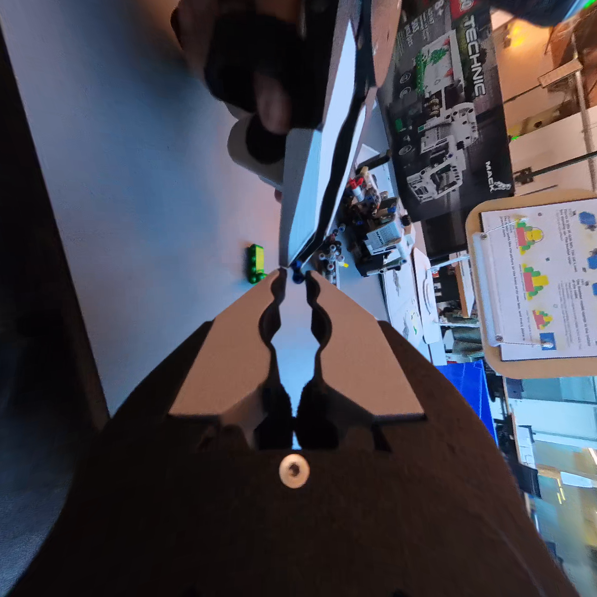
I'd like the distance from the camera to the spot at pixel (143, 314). Looks like 12.8 cm.
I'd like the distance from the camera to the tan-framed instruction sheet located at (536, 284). Looks like 46.3 cm.
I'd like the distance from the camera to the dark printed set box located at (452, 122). Looks like 47.3 cm.
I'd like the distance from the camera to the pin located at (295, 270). Looks like 14.6 cm.
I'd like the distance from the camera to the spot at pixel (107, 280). Looks like 11.8 cm.
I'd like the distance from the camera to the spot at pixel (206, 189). Looks like 16.8 cm.
